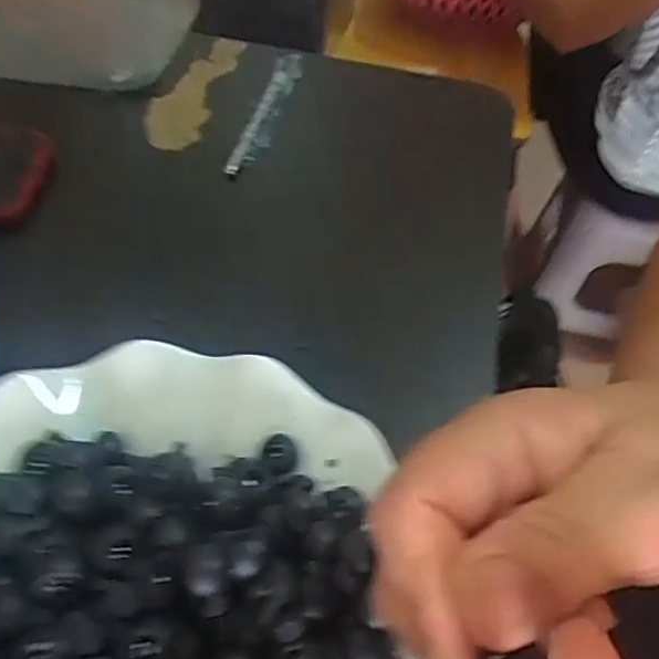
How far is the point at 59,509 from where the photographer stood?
20.5 centimetres

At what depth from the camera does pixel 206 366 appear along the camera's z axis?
25.6 cm

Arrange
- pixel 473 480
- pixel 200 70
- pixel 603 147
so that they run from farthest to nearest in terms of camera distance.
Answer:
pixel 603 147 → pixel 200 70 → pixel 473 480

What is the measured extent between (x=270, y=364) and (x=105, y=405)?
6.4 cm

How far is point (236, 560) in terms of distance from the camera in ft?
0.63

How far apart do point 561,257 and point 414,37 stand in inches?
16.74

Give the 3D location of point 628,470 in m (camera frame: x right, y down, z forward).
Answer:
(0.072, 0.034, 0.157)

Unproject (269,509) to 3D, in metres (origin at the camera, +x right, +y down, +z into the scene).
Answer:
(-0.020, 0.059, 0.214)

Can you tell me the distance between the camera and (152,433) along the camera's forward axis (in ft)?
0.81

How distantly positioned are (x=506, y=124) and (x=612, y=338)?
614mm

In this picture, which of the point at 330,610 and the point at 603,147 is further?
the point at 603,147

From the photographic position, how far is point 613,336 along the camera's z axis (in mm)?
1110

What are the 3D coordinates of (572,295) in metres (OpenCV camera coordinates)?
(0.409, -0.057, 1.095)

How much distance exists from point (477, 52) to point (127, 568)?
93.3 centimetres

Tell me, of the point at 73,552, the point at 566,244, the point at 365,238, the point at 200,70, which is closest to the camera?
the point at 73,552

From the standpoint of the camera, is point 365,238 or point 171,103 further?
point 365,238

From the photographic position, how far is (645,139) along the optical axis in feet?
2.97

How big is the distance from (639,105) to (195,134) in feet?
2.40

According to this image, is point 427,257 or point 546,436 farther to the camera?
point 427,257

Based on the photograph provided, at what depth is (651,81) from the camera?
84.7 centimetres

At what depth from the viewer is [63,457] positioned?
223 millimetres

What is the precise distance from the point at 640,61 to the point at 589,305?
0.39 m

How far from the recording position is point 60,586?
186 millimetres
